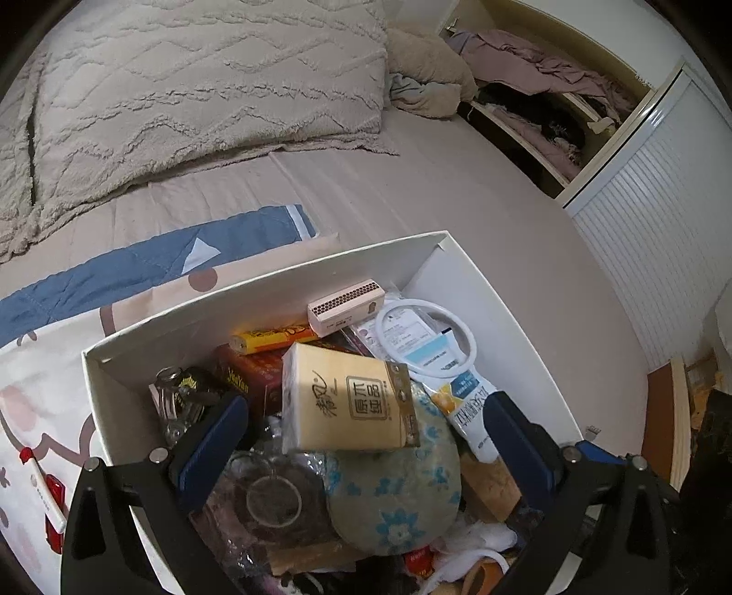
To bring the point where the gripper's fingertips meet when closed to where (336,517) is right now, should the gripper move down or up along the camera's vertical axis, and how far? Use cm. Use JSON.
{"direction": "down", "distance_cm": 6.9}

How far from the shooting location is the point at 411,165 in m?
0.495

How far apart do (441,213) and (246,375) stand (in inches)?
16.04

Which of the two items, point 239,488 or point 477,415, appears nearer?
point 239,488

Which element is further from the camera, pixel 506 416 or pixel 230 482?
pixel 230 482

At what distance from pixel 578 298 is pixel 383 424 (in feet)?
1.975

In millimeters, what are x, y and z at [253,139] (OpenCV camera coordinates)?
(-165, -261, 339)

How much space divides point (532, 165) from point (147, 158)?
1.058 meters

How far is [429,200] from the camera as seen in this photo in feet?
1.466

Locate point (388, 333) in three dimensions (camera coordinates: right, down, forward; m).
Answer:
(0.019, 0.015, 0.213)

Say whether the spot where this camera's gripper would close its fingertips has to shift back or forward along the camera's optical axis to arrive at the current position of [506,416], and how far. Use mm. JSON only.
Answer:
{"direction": "back", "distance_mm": 45}

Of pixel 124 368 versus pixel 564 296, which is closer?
pixel 124 368

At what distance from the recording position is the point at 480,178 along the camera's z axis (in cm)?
58.0

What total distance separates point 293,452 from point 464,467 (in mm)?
109

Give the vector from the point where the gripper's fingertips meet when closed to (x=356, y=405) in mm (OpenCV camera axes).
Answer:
(-3, 10, 2)

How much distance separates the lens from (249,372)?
14.8 centimetres

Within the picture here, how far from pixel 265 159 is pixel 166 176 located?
0.155 metres

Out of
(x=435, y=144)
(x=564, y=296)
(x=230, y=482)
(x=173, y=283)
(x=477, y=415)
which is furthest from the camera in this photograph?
(x=435, y=144)

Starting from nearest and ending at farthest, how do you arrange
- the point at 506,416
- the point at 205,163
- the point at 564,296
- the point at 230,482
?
the point at 506,416
the point at 230,482
the point at 205,163
the point at 564,296

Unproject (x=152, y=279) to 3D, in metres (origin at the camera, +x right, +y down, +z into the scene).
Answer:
(-0.195, -0.032, 0.205)

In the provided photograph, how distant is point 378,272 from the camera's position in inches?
8.30

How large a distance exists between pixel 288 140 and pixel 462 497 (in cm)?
51.4

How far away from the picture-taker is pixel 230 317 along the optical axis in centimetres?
14.4

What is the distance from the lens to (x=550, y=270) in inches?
19.45

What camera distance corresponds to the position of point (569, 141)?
677 millimetres

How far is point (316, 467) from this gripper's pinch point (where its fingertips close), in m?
0.052

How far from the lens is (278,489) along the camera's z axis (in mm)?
120
